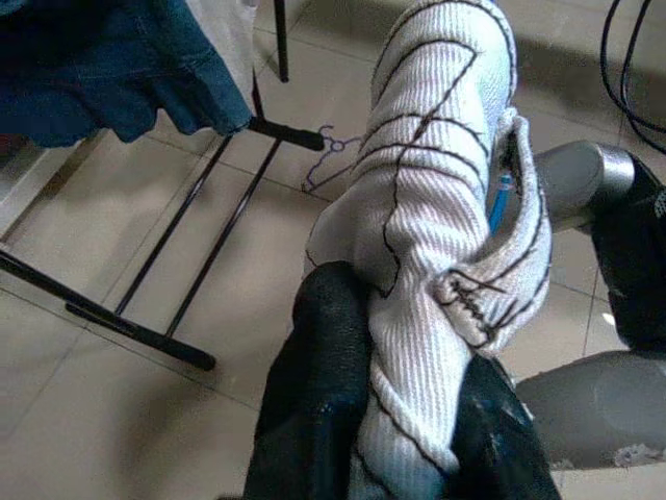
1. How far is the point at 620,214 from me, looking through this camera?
About 39.1 centimeters.
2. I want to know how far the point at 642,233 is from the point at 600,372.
Best guess: 12.6 centimeters.
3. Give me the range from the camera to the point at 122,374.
Around 90.3 centimeters.
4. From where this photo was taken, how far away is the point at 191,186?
I'd say 107.0 centimeters.
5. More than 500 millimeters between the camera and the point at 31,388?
yes
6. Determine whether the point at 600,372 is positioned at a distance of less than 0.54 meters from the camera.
yes
